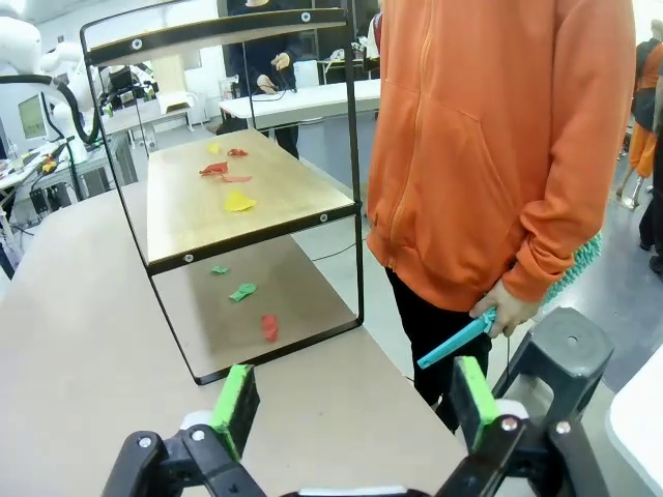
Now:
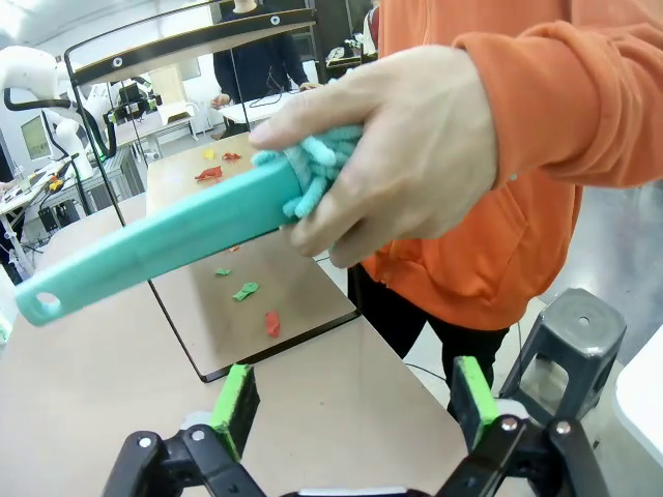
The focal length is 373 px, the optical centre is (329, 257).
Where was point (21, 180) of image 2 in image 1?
[14, 159]
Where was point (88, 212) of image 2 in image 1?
[80, 197]
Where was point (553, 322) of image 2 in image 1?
[542, 339]
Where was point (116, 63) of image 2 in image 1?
[135, 45]
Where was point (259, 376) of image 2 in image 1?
[259, 377]
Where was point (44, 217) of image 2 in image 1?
[34, 199]
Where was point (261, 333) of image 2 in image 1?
[258, 337]
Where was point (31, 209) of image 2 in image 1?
[22, 189]
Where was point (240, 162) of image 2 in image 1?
[247, 159]
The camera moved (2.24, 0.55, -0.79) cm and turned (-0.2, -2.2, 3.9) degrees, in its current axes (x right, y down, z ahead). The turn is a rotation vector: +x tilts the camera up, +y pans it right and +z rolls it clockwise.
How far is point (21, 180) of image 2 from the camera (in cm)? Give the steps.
Same point in image 1: (14, 159)
Lens distortion: too large to triangulate
Depth ≈ 198.1 cm
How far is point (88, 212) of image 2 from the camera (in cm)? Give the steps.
Same point in image 1: (80, 197)
Lens distortion: too large to triangulate
Depth ≈ 196.6 cm
